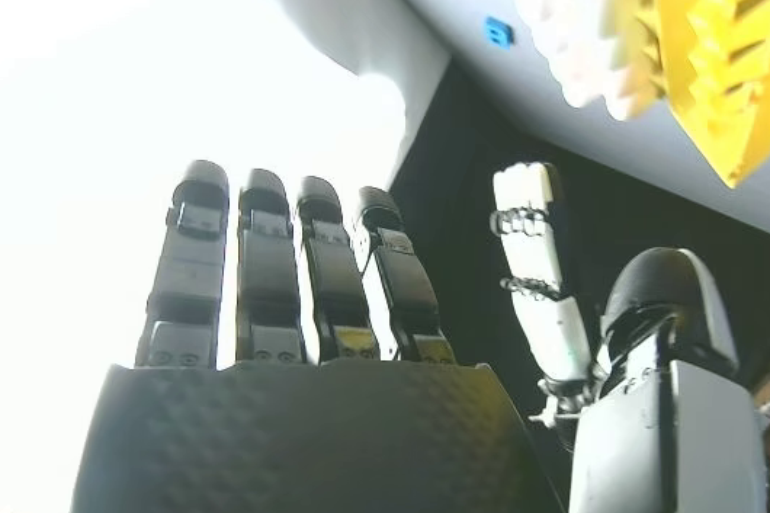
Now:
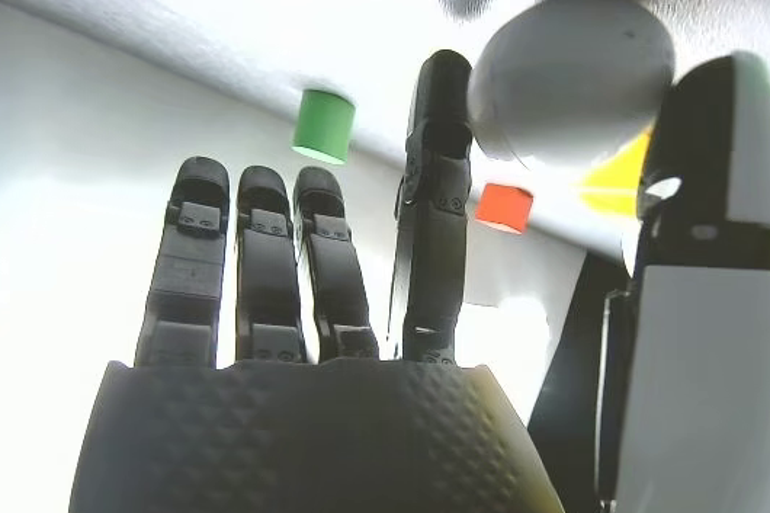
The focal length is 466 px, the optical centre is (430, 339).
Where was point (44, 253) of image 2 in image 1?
out of view
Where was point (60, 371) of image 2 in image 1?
out of view
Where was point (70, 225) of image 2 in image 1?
out of view
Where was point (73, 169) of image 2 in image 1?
out of view
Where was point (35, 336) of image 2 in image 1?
out of view
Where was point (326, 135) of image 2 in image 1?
out of view
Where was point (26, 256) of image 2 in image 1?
out of view
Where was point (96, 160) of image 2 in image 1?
out of view
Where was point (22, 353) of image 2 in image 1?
out of view
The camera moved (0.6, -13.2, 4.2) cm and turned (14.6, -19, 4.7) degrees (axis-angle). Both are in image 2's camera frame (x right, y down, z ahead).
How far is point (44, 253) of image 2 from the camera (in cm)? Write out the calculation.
Same point in image 1: out of view, so can't triangulate
Depth ≈ 32.0 cm
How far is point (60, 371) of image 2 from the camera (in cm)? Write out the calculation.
Same point in image 1: out of view, so can't triangulate
Depth ≈ 34.2 cm
